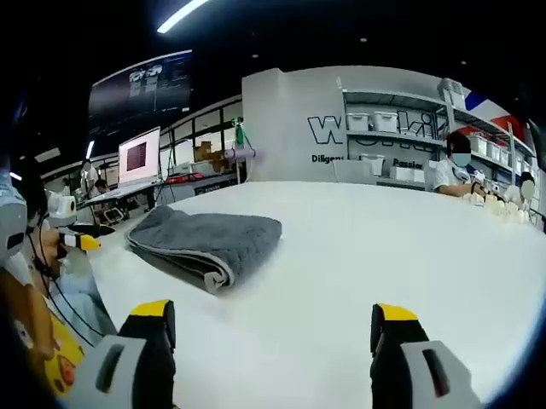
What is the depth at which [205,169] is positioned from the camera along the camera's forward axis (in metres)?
2.766

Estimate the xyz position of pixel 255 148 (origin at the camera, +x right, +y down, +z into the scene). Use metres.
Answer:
(-0.320, -1.196, 2.874)

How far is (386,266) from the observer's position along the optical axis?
230mm

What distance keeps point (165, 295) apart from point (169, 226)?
0.190 metres

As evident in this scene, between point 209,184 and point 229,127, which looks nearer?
point 209,184

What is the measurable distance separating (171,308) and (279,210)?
47.9 cm

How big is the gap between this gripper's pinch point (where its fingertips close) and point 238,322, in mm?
80

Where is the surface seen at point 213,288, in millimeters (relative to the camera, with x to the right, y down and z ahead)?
(-76, 87, 204)

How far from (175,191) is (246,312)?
2660 mm

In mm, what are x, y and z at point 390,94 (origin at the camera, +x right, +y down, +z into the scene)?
(1409, -1523, 1438)

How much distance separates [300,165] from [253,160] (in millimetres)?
806

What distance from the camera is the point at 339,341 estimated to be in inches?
5.08

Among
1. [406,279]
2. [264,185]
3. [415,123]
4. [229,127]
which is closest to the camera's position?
[406,279]

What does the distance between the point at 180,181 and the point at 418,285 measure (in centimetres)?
273.7

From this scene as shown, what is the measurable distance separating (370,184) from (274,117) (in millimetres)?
1956

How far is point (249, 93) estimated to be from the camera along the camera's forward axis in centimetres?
255.4

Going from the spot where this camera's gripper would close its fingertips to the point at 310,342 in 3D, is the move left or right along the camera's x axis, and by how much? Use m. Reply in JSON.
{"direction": "right", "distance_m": 0.022}

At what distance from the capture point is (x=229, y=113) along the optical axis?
352.4 cm

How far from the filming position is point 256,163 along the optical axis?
116.26 inches

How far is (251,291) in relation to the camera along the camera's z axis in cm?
21.1

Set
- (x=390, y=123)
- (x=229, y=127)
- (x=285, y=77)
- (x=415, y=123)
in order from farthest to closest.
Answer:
(x=229, y=127) > (x=285, y=77) > (x=415, y=123) > (x=390, y=123)

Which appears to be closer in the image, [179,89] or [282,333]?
[282,333]

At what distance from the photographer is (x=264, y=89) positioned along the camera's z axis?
2.462 meters

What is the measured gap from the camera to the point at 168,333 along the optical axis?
68 millimetres

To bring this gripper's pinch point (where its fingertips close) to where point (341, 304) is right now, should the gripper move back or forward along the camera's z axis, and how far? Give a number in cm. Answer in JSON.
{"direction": "forward", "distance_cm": 4.8}

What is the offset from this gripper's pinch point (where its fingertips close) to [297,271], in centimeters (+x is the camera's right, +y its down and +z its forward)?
(2.2, 2.0, 12.1)

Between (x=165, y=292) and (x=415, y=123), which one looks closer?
(x=165, y=292)
